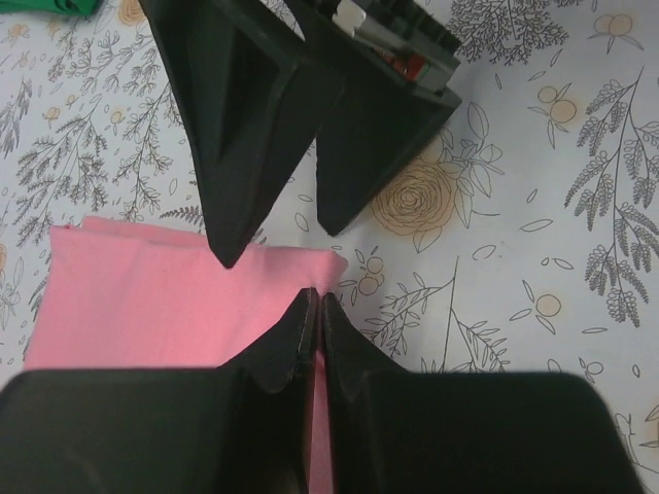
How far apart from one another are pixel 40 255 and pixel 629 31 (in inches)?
14.18

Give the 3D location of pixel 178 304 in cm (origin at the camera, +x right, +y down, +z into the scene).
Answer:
(-7.5, 2.8, 21.1)

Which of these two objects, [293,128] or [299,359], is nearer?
[299,359]

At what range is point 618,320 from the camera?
15.7cm

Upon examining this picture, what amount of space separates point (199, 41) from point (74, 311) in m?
0.183

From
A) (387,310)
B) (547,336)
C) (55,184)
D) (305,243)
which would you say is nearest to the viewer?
(547,336)

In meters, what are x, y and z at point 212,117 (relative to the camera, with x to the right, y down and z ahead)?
(-0.034, -0.042, 0.126)

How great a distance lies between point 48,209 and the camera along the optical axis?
0.928 ft

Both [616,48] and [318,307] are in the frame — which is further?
[616,48]

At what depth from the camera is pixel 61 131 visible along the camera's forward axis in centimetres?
29.8

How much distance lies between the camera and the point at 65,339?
23.2 centimetres

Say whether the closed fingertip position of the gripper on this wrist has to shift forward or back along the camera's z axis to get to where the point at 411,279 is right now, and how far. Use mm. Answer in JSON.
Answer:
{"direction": "forward", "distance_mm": 38}

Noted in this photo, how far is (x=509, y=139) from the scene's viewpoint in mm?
187

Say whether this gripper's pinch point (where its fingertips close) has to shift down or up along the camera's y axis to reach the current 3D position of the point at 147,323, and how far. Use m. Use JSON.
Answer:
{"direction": "down", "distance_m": 0.021}

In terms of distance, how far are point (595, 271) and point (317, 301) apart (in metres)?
0.118

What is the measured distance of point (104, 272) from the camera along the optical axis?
9.17 inches

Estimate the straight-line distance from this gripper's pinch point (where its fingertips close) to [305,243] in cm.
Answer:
6.5

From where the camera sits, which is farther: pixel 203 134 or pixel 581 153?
pixel 581 153

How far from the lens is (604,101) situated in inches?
6.99

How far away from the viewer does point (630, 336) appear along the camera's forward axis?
0.507ft

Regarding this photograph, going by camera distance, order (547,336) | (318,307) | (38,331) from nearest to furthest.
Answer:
(318,307) < (547,336) < (38,331)

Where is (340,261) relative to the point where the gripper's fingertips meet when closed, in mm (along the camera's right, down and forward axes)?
(10, -13, 41)

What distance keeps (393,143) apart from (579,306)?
0.335ft

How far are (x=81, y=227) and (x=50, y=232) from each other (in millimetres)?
21

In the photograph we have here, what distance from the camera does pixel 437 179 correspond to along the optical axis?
19.5 centimetres

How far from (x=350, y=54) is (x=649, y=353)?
0.171 m

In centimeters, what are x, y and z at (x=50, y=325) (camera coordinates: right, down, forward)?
(-16.1, 4.5, 23.7)
